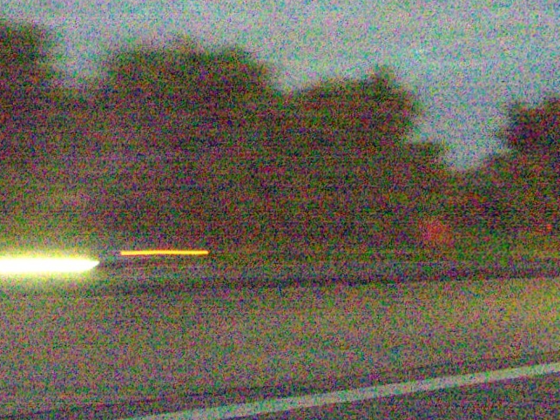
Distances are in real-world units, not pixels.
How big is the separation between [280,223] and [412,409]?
34313 millimetres

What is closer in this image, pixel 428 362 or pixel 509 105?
pixel 428 362

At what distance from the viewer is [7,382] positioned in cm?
587

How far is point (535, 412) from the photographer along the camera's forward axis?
23.4 feet

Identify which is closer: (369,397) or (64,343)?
(64,343)

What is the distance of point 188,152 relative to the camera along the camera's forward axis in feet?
123

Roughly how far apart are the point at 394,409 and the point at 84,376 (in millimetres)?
2362

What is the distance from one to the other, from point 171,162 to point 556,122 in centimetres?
3006

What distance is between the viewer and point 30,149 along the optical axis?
31.8 m

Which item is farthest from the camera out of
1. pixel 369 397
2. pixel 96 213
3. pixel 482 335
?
pixel 96 213

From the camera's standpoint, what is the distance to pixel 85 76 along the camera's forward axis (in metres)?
36.0

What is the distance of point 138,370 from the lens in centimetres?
667

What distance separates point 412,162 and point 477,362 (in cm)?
3796

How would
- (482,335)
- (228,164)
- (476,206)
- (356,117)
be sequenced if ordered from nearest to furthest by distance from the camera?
(482,335) < (228,164) < (356,117) < (476,206)

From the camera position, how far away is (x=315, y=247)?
41.9 m

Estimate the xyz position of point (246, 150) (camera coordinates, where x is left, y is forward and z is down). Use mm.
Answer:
(1583, 39157, -2565)

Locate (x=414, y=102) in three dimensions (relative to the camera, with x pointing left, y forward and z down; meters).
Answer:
(-6.33, 45.33, -5.13)

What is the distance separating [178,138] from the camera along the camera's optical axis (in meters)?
38.4

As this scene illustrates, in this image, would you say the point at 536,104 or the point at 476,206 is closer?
the point at 476,206

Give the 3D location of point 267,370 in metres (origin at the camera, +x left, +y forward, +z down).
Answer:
(0.12, 7.58, 1.33)

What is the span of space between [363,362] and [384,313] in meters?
0.72

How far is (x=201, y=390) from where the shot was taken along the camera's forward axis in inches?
273

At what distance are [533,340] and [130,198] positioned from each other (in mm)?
26609
